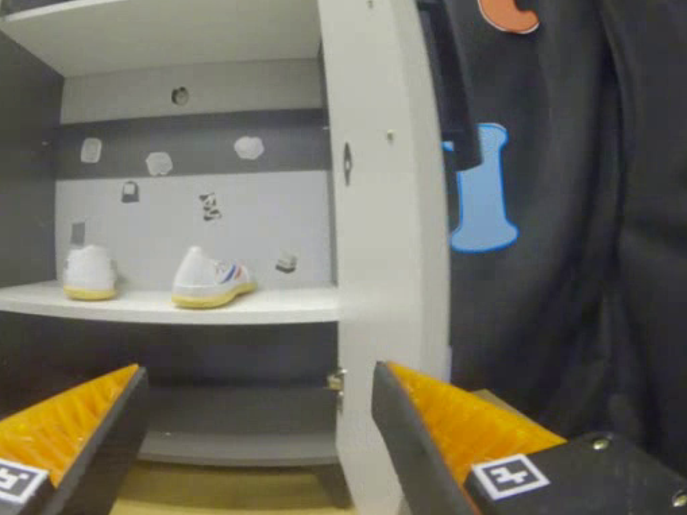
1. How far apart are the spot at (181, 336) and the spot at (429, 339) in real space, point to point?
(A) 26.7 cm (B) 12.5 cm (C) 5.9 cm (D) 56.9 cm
(D)
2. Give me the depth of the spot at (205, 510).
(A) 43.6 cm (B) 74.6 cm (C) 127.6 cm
(A)
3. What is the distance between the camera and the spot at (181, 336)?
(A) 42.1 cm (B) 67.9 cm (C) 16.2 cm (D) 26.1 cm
(B)
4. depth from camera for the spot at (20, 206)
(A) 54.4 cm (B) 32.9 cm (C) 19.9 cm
(A)
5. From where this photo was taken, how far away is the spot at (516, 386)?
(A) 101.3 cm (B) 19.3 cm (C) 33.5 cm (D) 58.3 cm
(A)
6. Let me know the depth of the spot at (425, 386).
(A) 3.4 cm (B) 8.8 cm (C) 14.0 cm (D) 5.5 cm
(C)
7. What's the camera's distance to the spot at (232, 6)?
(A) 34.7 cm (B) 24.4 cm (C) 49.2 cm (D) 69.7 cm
(C)
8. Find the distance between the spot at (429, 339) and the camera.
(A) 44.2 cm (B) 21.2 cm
(B)
